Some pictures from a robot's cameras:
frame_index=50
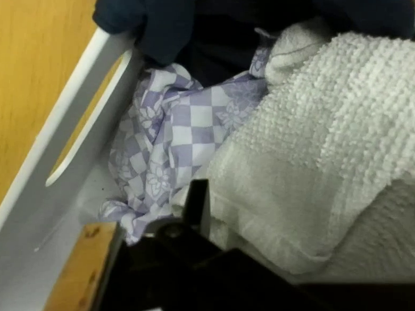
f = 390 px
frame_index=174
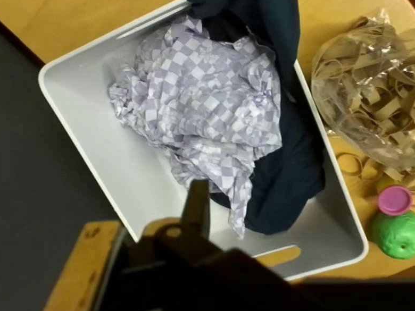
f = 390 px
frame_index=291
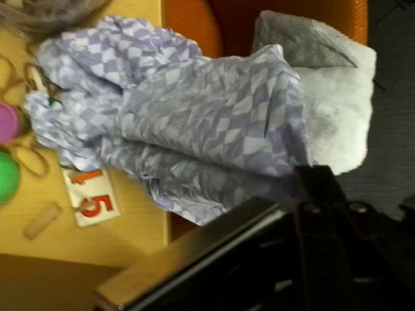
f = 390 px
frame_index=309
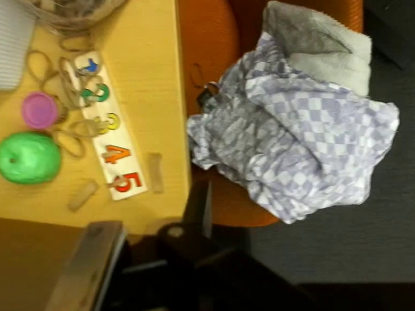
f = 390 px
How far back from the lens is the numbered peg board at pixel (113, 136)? About 59.2 cm
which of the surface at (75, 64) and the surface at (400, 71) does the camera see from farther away The surface at (400, 71)
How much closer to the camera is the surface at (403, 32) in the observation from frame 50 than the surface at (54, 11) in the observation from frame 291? 26.5 cm
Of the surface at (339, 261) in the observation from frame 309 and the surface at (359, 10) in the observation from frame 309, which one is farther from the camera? The surface at (339, 261) in the observation from frame 309
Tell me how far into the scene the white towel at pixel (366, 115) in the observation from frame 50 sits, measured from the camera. About 15.9 cm
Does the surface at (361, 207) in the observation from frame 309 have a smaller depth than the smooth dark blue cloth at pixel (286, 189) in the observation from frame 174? No
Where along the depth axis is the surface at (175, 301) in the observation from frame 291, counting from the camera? About 9.1 cm
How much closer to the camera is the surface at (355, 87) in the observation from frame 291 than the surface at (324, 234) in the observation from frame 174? 11.0 cm
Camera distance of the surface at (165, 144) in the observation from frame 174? About 52.3 cm
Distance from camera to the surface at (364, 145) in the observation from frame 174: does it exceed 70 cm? No
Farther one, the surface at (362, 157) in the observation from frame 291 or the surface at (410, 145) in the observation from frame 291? The surface at (410, 145) in the observation from frame 291
